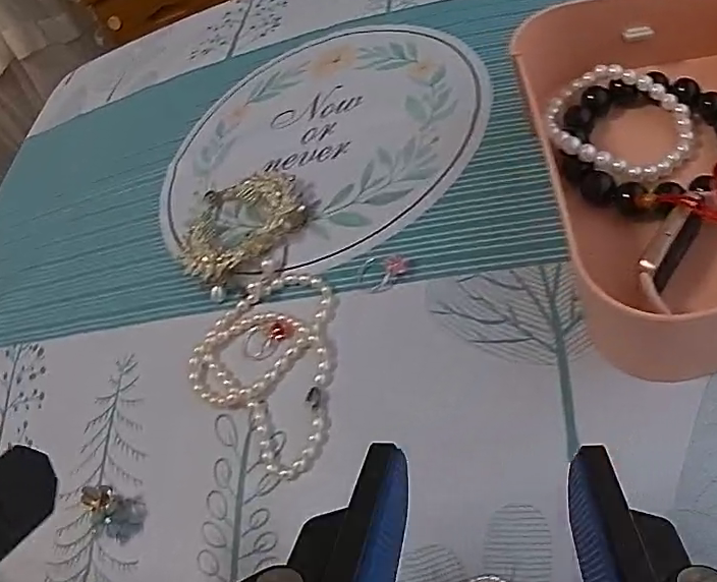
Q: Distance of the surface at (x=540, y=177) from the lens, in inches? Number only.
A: 10.8
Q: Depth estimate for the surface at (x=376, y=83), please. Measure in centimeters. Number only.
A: 36.0
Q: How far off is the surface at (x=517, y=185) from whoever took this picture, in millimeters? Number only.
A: 276
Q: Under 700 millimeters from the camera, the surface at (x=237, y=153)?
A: yes
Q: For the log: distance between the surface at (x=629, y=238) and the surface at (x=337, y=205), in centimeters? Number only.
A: 14.4
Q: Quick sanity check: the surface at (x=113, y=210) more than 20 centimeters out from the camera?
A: yes
